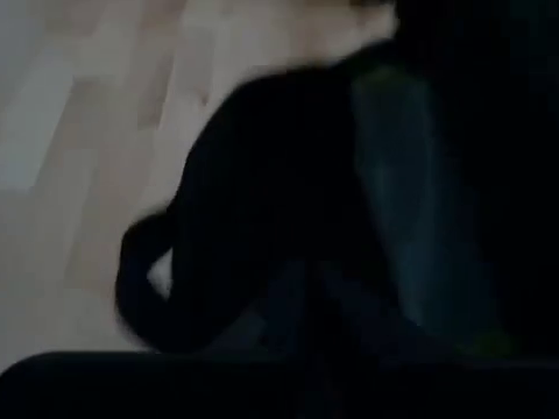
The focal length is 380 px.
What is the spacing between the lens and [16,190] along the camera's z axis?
0.953ft

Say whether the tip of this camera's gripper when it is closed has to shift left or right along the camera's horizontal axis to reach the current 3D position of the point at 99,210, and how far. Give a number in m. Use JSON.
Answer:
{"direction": "left", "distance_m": 0.150}

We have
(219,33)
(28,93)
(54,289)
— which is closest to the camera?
(54,289)

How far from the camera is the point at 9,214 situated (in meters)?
0.279

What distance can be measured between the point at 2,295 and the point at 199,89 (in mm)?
251

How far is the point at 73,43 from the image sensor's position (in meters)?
0.384

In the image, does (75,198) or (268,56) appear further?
(268,56)

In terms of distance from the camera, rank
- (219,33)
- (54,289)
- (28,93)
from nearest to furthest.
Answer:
1. (54,289)
2. (28,93)
3. (219,33)

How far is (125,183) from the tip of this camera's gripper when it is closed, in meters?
0.249

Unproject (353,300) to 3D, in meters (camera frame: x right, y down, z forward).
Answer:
(0.015, 0.019, 0.078)

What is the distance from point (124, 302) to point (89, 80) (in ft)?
0.916

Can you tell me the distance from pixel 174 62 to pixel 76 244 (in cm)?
22.3

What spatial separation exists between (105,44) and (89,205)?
0.198 metres

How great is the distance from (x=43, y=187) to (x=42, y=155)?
3.4 centimetres

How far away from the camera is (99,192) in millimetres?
304

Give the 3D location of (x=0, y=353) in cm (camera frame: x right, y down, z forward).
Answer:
(-17.5, 9.0, 23.1)

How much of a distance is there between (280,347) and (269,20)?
484mm

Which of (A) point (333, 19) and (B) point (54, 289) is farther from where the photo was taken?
(A) point (333, 19)

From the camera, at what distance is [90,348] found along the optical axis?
243 mm

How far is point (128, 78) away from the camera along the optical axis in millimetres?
375

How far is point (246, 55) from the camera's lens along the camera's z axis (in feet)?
1.403

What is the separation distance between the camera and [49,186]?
0.297 meters

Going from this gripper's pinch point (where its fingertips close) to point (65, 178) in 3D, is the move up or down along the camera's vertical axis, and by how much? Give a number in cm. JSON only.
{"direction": "up", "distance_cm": 4.4}

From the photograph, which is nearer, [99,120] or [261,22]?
[99,120]

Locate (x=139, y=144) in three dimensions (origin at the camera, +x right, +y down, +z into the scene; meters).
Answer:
(-0.126, -0.058, 0.336)

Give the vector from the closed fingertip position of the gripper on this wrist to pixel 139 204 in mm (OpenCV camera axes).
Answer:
(-122, -23, 196)

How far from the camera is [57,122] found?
331mm
